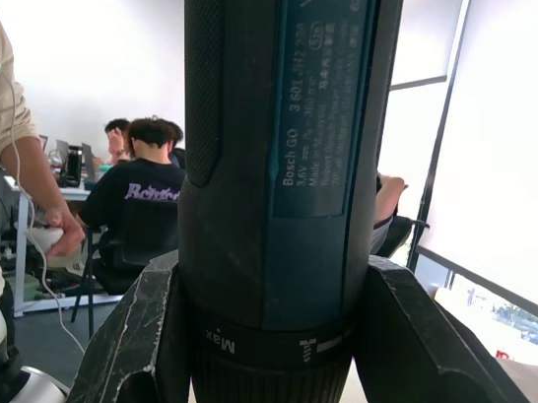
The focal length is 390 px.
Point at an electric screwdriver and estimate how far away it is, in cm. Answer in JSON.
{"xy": [289, 61], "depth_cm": 5.7}
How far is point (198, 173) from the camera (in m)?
0.067
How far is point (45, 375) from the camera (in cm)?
30.6
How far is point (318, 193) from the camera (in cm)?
6.2
